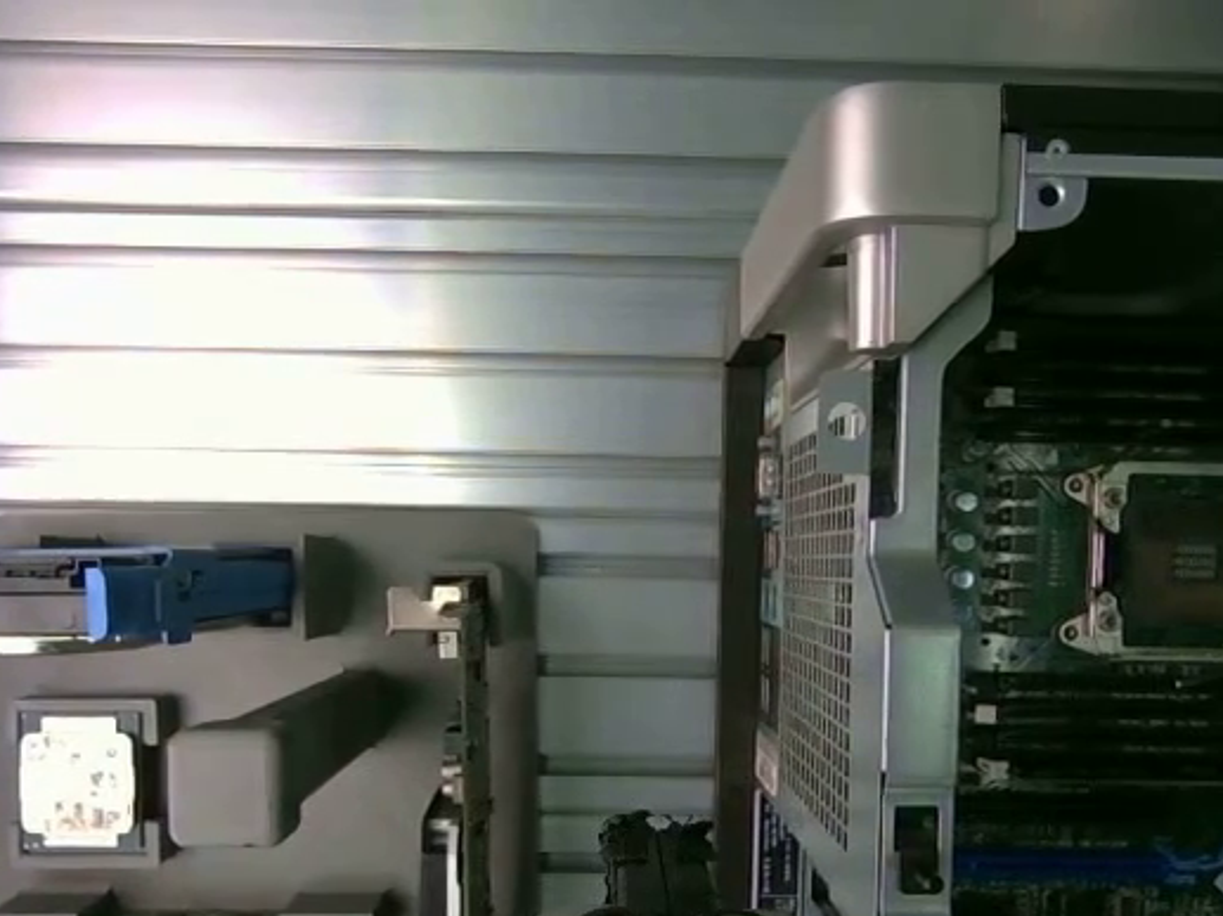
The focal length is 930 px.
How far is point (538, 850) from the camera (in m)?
0.37
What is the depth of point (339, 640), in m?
0.37
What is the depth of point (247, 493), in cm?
37.0
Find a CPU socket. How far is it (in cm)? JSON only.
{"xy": [1200, 545], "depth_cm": 35.1}
